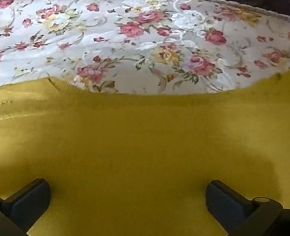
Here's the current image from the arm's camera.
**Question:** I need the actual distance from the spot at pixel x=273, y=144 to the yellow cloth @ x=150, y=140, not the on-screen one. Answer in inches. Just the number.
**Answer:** 3.4

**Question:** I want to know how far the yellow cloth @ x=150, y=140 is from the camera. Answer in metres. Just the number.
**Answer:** 0.178

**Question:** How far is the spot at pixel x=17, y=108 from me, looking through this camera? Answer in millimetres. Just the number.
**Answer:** 192

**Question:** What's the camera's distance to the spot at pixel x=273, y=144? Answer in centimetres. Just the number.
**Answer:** 18.1

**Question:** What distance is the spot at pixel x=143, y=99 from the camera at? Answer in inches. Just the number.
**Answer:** 8.2

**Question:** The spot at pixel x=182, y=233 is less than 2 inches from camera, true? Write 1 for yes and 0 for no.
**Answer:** 0

